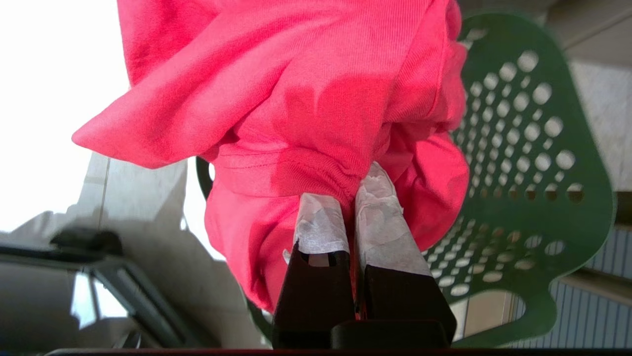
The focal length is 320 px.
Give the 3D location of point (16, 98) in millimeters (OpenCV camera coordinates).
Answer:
(-526, -138, 560)

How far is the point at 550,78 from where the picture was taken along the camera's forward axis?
347 mm

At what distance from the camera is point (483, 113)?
44.1 centimetres

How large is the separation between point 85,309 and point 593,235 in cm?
53.8

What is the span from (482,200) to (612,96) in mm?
446

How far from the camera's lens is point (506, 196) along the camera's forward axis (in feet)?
1.48

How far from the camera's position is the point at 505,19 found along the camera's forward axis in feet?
1.06

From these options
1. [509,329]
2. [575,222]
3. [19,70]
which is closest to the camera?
[509,329]

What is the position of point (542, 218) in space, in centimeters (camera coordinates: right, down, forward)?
(28.0, 5.1, 39.5)

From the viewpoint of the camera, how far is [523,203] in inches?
16.75

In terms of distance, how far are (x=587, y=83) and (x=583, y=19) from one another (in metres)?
0.16

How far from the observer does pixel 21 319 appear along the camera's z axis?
33.3 cm

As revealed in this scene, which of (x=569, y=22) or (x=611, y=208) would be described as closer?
(x=611, y=208)

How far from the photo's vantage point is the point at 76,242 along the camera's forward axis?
56.0 centimetres

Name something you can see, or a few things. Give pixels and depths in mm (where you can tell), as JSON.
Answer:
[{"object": "basket wall", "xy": [533, 148], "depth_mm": 399}, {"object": "red clothes", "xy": [306, 74]}]

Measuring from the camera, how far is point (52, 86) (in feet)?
1.85

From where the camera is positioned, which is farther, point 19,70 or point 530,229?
point 19,70

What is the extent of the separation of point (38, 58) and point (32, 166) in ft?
0.63
